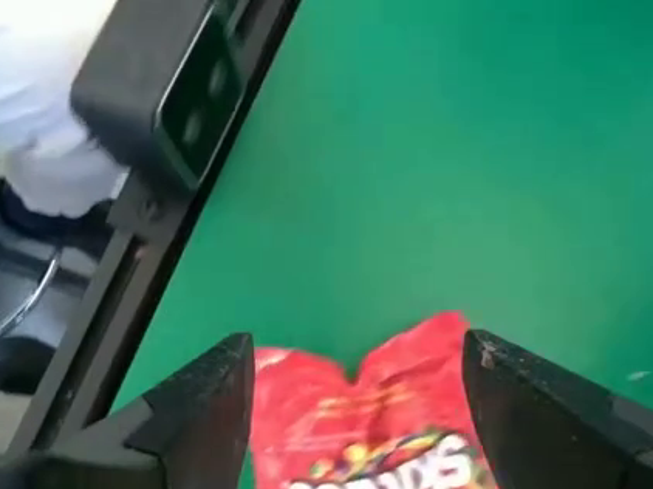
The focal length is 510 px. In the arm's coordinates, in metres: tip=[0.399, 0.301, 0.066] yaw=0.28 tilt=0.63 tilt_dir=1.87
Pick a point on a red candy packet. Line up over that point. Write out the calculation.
Red candy packet: pixel (379, 457)
Spot straight below the gripper: (345, 377)
Gap right in the picture ≈ 0.010 m
Gap up in the picture ≈ -0.024 m
Picture right, in the arm's axes = (cos(yaw), sin(yaw)) = (cos(0.28), sin(0.28)) = (0.961, 0.276)
Picture up, in the arm's axes = (-sin(yaw), cos(yaw)) = (-0.276, 0.961)
Move = gap right · picture right + gap up · picture up = 0.010 · (0.961, 0.276) + (-0.024) · (-0.276, 0.961) = (0.016, -0.020) m
Goal = tip + move = (0.399, 0.301) + (0.016, -0.020) = (0.415, 0.281) m
Distance to move = √(0.016² + (-0.020)²) = 0.026 m
Lined up to begin with (within 0.02 m)? 0.026 ≥ 0.02, so no
